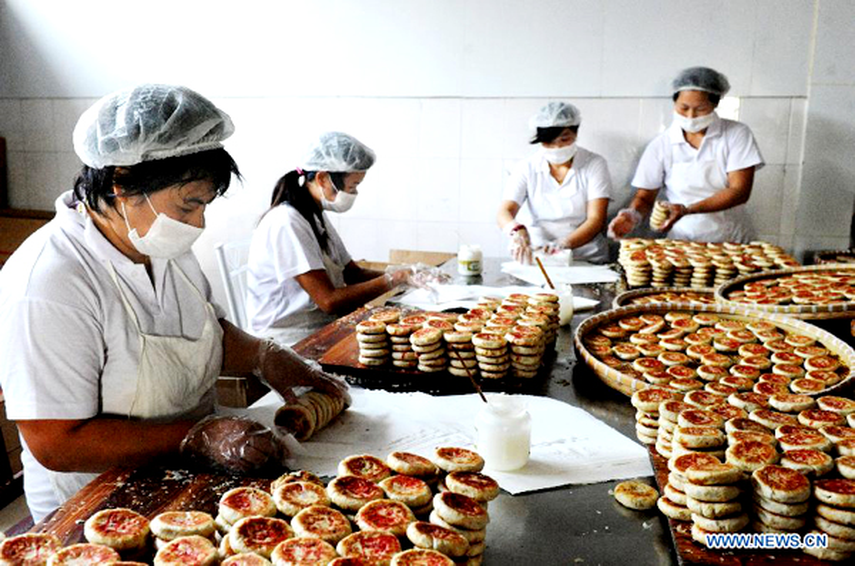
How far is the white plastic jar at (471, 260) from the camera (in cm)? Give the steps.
Opposite edges: (469, 244), (469, 276)
Real size: about 18.2 cm
Size in the image = 276 - 244 = 32 px
Focal length: about 720 px
Depth = focal length * real size / size in the image = 720 * 18.2 / 32 = 409.5 cm
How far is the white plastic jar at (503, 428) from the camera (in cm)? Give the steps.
Opposite edges: (502, 393), (502, 472)
Real size: about 19.9 cm
Size in the image = 472 - 393 = 79 px
Depth = focal length * real size / size in the image = 720 * 19.9 / 79 = 181.4 cm
